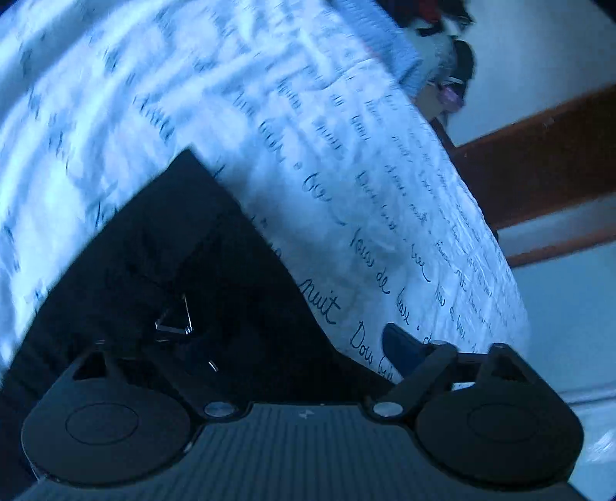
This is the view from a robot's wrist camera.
(1) Please report the distance between the lens and point (356, 294). [m] No need to be exact.
Solution: Roughly 0.25 meters.
(2) Point (299, 256) from point (100, 159), distance? [m] No need to be exact.
Solution: Roughly 0.16 meters.
(3) How far off is point (200, 211) from point (467, 335)? [m] No need to be exact.
Solution: Roughly 0.40 meters.
(4) Estimate the distance from the camera to point (467, 335). [m] No need to be exact.
Solution: Roughly 0.37 meters.
(5) Distance from point (465, 267) to point (294, 192)? [m] No need to be exact.
Solution: Roughly 0.33 meters.
(6) What is the depth value of point (200, 211)? [m] No need to be exact.
Solution: Roughly 0.17 meters.
(7) the depth at point (465, 267)? [m] No need to be exact.
Solution: Roughly 0.42 meters.
